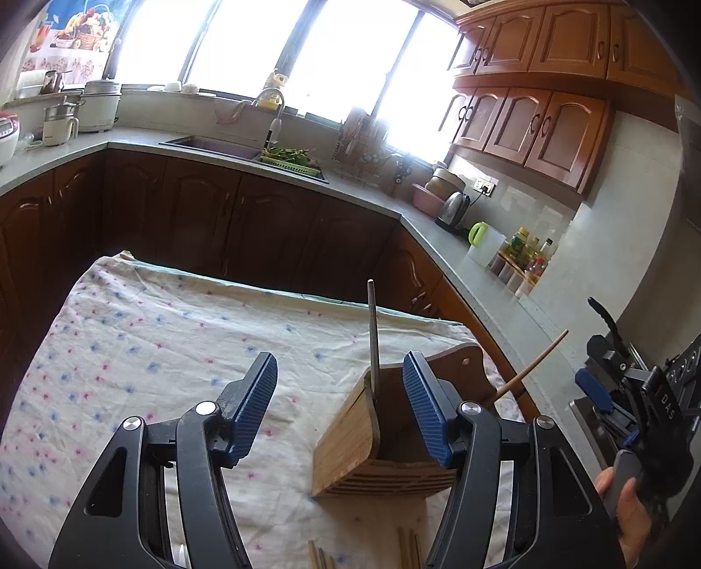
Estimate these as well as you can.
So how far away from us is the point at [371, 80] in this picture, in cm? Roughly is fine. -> Around 140 cm.
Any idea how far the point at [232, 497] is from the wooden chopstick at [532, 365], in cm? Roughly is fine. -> Just about 30 cm.
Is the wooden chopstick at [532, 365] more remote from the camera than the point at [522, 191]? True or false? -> false
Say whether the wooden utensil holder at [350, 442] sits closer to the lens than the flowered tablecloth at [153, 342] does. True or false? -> true
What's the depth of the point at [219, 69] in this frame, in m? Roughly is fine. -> The point at [219, 69] sits about 1.20 m away.
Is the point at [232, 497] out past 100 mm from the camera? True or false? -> true
